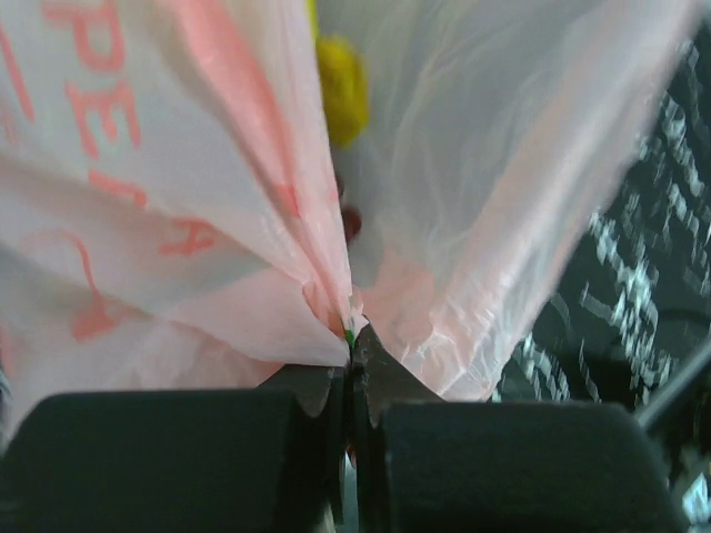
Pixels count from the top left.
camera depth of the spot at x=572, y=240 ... 14in
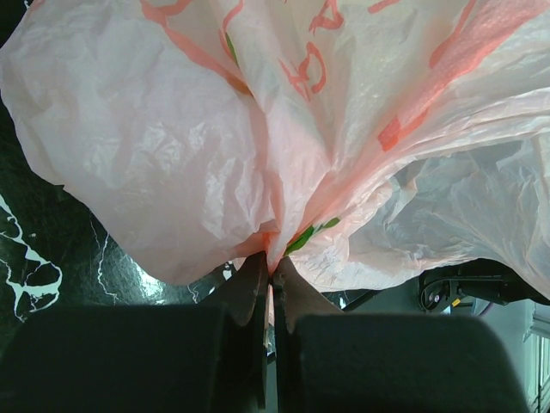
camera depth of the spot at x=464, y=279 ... 18in
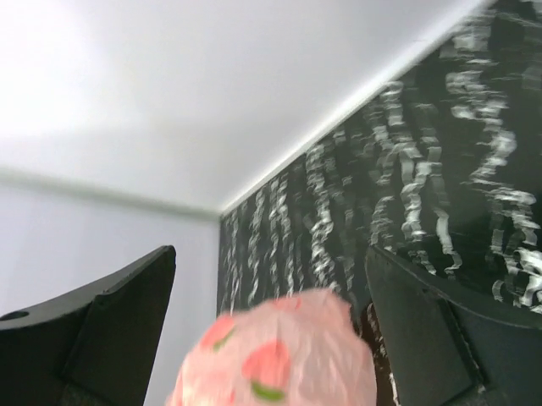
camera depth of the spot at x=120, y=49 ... 21in
